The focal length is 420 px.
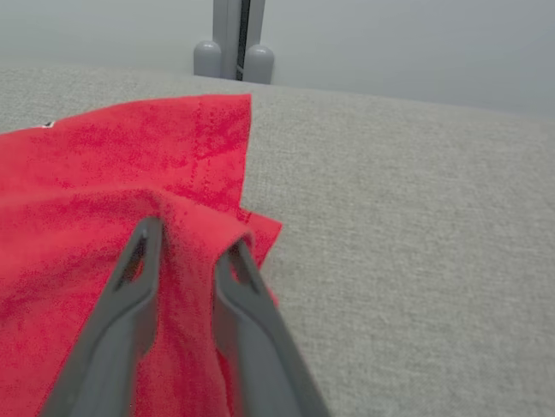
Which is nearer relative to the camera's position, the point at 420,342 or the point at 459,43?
the point at 420,342

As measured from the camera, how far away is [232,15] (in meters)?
0.537

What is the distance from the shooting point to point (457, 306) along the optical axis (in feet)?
0.641

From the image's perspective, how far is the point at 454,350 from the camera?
0.181 m

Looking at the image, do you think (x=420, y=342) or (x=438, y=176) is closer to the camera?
(x=420, y=342)

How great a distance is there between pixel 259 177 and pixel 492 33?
0.443 meters

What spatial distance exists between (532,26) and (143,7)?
18.26 inches

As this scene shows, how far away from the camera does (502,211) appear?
241 mm

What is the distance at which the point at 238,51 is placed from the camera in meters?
0.578

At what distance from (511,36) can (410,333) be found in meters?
0.487

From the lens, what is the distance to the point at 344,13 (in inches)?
20.92

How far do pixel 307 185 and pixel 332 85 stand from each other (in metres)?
0.408

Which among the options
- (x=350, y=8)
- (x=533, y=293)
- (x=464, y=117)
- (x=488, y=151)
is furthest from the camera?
(x=350, y=8)

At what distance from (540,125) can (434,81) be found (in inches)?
11.46

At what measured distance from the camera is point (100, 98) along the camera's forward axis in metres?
0.272

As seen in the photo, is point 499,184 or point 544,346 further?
point 499,184

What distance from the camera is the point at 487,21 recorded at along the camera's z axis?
530mm

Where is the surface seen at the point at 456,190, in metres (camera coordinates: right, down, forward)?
(0.094, -0.010, 0.248)

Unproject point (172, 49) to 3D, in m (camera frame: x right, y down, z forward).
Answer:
(-0.145, -0.224, 0.568)

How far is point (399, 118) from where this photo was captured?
0.300 m

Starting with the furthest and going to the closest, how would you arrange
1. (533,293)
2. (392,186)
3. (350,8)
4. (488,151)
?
(350,8) > (488,151) > (392,186) > (533,293)

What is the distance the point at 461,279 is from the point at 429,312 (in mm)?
26

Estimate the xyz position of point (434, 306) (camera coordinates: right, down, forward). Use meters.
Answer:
(0.065, 0.041, 0.193)
